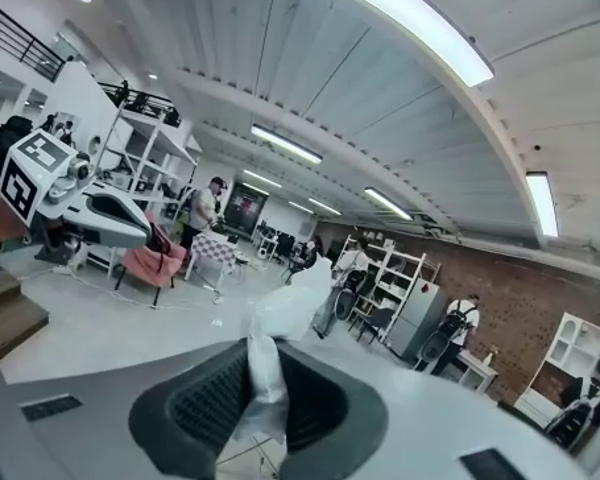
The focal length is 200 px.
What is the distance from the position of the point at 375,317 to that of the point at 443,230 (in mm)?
3809

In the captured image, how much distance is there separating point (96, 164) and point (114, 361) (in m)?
3.310

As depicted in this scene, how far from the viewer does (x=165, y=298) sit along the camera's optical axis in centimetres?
302.5

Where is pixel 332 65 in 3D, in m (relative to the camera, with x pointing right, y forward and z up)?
(0.582, 2.401, 2.517)

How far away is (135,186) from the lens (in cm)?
262.1

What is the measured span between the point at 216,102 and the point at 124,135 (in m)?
5.246

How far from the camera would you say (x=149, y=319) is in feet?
7.583

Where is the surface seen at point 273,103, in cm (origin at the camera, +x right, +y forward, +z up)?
(-47.9, 390.4, 302.7)

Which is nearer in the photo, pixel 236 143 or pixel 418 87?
pixel 418 87

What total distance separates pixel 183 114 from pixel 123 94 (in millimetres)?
8699

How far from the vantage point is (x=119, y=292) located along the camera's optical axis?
2.417 m

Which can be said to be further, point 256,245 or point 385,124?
point 256,245

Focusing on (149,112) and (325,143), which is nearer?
(325,143)

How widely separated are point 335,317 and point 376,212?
5.201 meters

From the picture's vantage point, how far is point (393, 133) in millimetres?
3504

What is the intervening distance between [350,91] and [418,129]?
134.1 cm

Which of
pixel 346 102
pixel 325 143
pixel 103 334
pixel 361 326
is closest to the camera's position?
pixel 103 334

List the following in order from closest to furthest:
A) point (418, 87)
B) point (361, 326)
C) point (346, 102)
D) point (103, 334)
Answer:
point (103, 334) < point (418, 87) < point (346, 102) < point (361, 326)

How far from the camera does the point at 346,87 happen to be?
279.6 cm

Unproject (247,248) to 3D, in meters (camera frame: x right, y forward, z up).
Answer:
(-2.414, 8.939, -0.400)

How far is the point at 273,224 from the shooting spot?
357.48 inches

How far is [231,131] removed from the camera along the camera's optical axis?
6.294 metres

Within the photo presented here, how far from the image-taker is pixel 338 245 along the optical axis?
9.623 m
